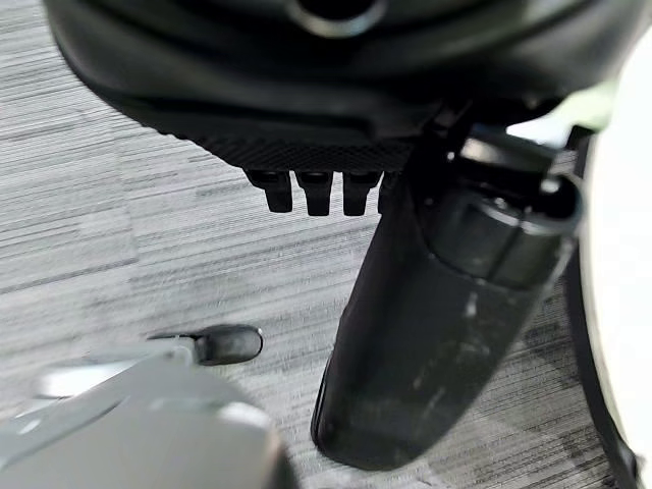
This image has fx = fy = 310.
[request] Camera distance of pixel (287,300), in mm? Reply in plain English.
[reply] Pixel (287,300) lies at roughly 606 millimeters from the camera.
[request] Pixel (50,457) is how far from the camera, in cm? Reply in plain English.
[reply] The depth of pixel (50,457) is 14.3 centimeters.
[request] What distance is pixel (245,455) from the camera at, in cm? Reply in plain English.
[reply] In camera coordinates, pixel (245,455) has a depth of 18.7 centimeters.
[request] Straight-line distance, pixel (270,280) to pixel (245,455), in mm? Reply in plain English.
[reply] Pixel (245,455) lies at a distance from pixel (270,280) of about 435 millimeters.
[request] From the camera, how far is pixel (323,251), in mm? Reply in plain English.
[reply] From the viewpoint of this photo, pixel (323,251) is 630 millimeters away.
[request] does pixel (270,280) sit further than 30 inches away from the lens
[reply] nope
